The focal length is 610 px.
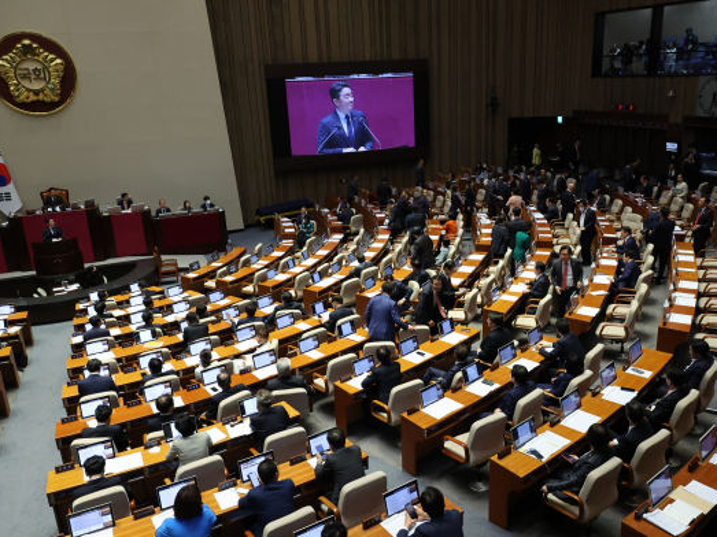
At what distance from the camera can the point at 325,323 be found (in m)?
9.60

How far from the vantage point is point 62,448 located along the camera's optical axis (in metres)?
6.71

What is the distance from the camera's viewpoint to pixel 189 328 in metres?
9.32

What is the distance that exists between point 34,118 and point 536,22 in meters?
17.2

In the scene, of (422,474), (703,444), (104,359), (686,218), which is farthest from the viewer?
(686,218)

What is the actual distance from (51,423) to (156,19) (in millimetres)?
13050

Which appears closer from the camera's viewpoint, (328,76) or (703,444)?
(703,444)

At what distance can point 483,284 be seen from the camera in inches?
410

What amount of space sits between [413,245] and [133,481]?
23.1 ft

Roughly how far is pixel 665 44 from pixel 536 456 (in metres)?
18.2

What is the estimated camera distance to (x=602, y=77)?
69.5ft

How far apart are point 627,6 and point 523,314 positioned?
14739mm

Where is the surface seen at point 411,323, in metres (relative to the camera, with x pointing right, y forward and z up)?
(0.83, 9.37, -0.86)

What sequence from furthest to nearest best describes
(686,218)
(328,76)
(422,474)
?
(328,76) > (686,218) > (422,474)

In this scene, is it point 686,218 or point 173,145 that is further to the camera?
point 173,145

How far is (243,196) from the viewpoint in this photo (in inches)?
815

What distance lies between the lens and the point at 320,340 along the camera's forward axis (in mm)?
8847

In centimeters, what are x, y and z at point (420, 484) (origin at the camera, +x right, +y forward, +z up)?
(66, 645, -231)

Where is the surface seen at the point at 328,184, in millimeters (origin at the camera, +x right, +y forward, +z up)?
(-1073, 21791, 3025)

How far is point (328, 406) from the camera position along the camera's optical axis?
27.1 ft

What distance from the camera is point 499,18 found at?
22.1 meters

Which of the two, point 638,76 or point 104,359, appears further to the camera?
point 638,76

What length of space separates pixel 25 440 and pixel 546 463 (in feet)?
22.3
